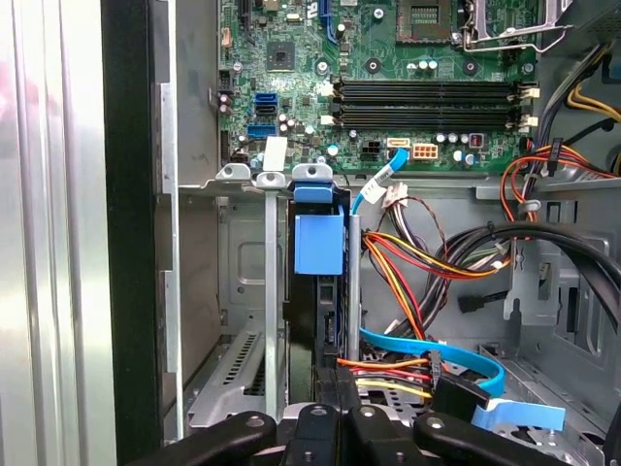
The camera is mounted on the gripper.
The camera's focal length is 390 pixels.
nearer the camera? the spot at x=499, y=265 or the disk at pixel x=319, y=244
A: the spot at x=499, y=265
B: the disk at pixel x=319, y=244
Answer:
B: the disk at pixel x=319, y=244
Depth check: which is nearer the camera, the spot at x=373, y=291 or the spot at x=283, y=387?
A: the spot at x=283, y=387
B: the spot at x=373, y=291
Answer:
A: the spot at x=283, y=387
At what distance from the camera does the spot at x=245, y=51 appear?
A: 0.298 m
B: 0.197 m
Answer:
A: 0.298 m
